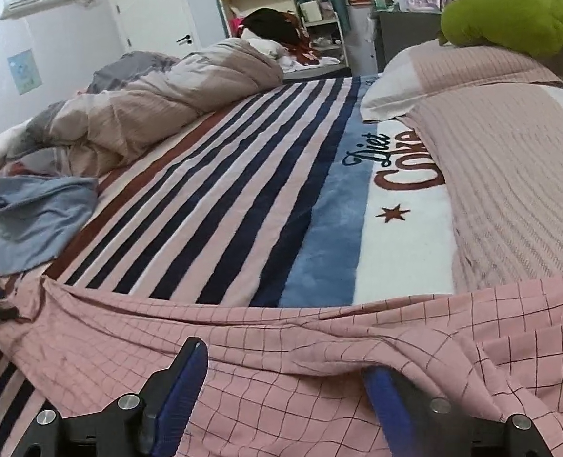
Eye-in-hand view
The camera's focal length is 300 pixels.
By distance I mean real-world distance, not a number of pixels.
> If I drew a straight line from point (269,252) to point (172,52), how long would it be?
About 3.368 m
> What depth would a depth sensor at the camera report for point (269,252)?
About 0.340 m
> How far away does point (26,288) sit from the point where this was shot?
About 0.368 m
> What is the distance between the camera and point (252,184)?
About 0.488 m
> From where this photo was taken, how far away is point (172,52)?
About 2.770 m
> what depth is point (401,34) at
About 1.005 m
